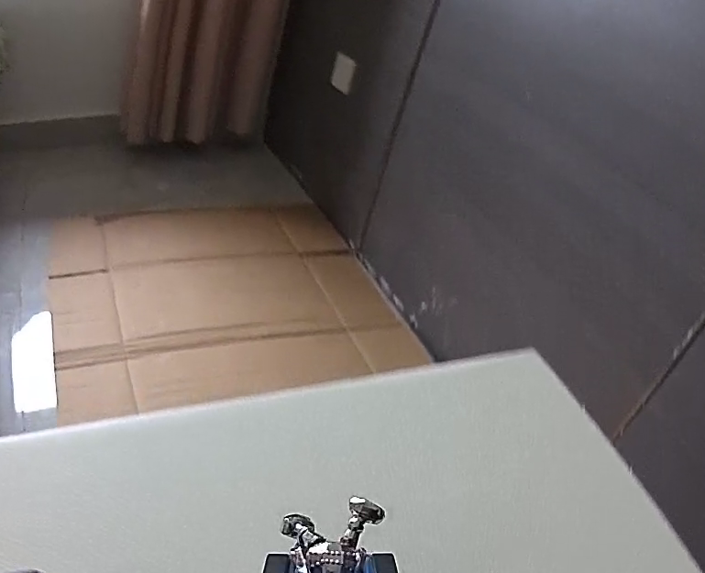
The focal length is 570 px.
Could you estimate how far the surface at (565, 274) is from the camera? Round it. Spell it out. Seventy-nine centimetres
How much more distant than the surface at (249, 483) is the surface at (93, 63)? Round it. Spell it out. One hundred seventeen centimetres
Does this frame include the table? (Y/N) Y
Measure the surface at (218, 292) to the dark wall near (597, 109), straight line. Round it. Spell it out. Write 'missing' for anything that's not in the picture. Seventy-six centimetres
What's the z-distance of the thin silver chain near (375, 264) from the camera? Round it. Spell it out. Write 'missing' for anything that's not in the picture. missing
